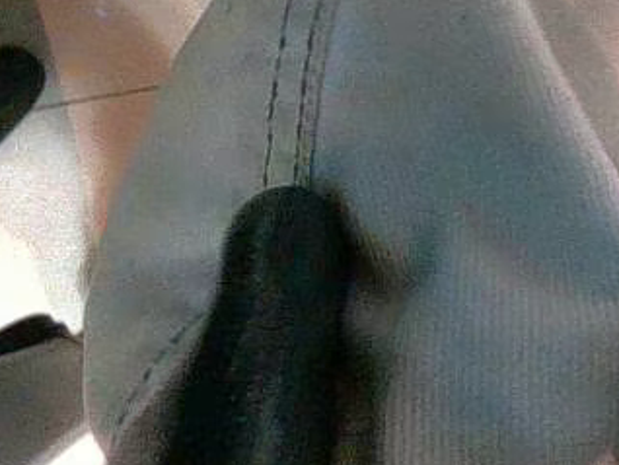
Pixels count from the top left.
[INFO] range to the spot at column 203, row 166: 4.7 in.
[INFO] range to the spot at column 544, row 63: 3.4 in.
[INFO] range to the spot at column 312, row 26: 4.1 in.
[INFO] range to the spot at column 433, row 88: 3.6 in.
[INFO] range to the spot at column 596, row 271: 3.0 in.
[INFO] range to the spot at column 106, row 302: 5.2 in.
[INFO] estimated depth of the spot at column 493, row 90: 3.4 in.
